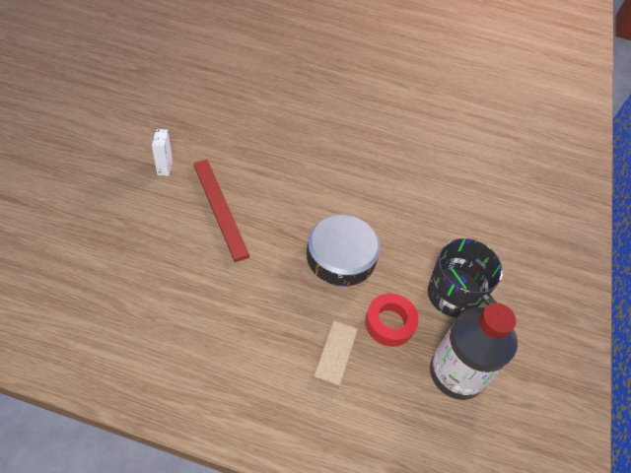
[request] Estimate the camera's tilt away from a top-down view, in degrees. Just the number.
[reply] 35
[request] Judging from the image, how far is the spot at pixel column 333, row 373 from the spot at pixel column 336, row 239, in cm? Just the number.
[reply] 15.5
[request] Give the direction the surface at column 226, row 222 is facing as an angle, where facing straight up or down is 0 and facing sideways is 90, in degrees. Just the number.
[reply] 1
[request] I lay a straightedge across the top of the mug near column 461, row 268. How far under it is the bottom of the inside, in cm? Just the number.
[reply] 5.8
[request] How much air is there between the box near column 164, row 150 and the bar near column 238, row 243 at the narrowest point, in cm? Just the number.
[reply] 2.9
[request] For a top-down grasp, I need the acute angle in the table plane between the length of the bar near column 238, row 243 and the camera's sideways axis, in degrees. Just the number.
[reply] 66
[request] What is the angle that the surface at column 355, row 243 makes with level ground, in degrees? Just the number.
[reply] 0
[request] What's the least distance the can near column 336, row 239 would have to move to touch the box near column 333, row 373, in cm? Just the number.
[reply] 4.7
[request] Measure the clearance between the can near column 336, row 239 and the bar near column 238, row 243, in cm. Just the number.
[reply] 6.7
